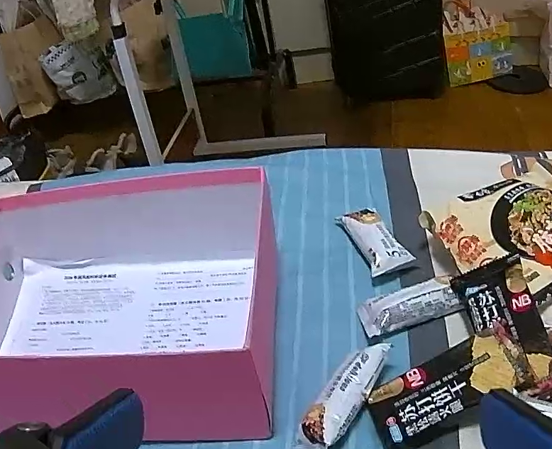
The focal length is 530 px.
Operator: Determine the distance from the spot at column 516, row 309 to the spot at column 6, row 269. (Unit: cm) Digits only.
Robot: 48.9
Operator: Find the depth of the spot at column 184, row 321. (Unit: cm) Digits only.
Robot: 47.7
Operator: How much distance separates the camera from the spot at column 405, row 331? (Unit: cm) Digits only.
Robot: 43.1
